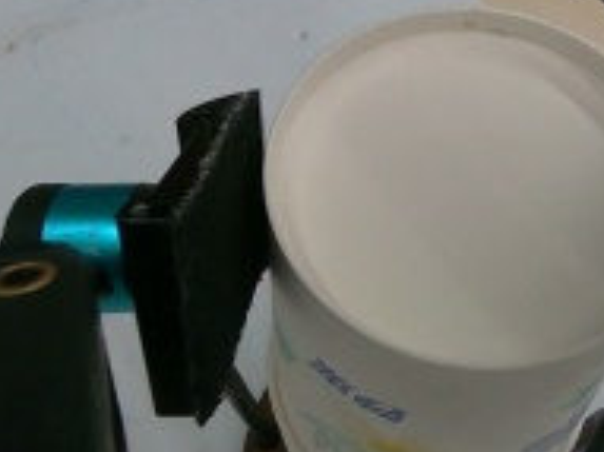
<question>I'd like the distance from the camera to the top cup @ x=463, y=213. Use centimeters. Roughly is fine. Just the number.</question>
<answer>9</answer>
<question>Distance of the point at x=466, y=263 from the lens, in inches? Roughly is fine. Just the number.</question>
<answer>3</answer>
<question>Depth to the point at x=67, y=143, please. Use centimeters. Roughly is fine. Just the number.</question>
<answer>33</answer>
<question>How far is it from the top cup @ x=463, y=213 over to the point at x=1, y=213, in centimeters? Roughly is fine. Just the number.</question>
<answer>27</answer>
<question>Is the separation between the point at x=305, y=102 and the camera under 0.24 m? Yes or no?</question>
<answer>yes</answer>
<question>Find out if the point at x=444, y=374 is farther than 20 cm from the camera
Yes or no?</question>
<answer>no</answer>
